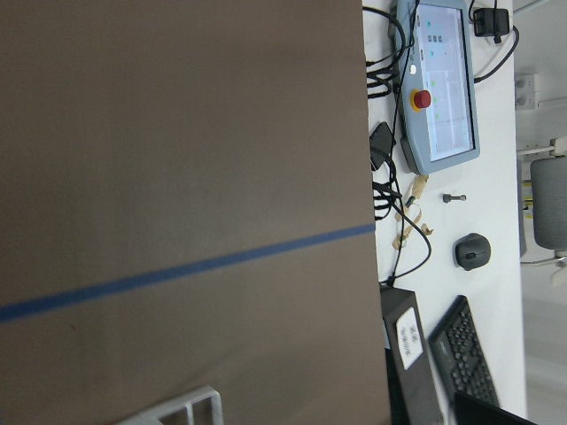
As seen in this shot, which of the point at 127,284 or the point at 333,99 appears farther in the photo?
the point at 333,99

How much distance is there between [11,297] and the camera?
26.6cm

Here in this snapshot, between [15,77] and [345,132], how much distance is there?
0.315 meters

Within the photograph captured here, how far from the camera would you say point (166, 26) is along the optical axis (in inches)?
12.84

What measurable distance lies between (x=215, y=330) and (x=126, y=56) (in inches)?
9.32

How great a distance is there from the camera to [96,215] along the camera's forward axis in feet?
0.976

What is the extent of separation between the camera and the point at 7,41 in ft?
0.852

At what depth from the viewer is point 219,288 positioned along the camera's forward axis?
365 mm

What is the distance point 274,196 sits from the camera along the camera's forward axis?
1.316 ft

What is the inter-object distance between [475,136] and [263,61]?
0.577 metres

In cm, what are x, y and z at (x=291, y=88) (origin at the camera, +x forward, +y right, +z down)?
(41.1, 0.7, -12.4)

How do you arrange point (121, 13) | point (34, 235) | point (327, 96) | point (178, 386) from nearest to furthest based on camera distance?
point (34, 235) → point (121, 13) → point (178, 386) → point (327, 96)

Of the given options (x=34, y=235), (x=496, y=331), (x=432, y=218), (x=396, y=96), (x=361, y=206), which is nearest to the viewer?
(x=34, y=235)

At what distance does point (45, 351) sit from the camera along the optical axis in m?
0.279

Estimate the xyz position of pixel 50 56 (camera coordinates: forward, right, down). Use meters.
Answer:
(0.275, -0.158, -0.104)

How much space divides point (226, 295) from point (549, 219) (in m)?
1.856

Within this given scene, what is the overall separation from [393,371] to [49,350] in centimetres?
47.8

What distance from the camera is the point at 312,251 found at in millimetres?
436

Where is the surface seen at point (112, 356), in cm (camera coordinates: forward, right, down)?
(30.8, -12.9, 10.9)

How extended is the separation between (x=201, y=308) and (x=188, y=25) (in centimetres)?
23.8

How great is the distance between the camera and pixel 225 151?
36.4 cm

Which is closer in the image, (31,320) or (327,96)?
(31,320)
